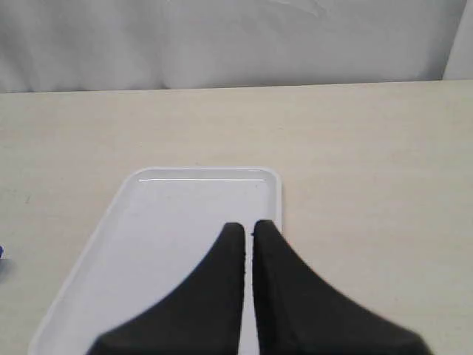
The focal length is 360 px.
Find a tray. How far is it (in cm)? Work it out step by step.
Pixel: (143, 248)
Opposite edges: (58, 294), (268, 169)
Apparent size = √((268 - 58)² + (294 - 169)²) = 244 px
True size ≈ 25.1 cm
Depth = focal length × true size / apparent size = 360 × 25.1 / 244 = 37.0 cm
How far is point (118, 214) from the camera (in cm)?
40.9
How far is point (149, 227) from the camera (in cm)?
39.3
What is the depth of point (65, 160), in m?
0.514
